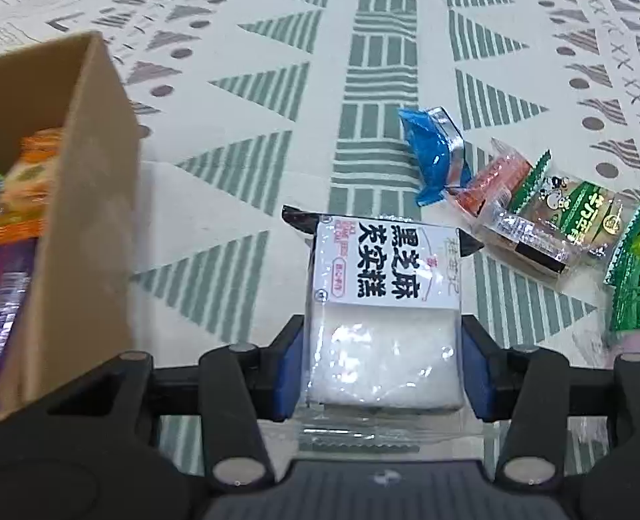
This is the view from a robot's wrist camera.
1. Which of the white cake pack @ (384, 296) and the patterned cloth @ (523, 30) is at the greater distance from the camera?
patterned cloth
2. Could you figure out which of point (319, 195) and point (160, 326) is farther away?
point (319, 195)
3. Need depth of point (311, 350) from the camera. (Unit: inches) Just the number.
5.1
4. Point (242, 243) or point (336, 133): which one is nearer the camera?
point (242, 243)
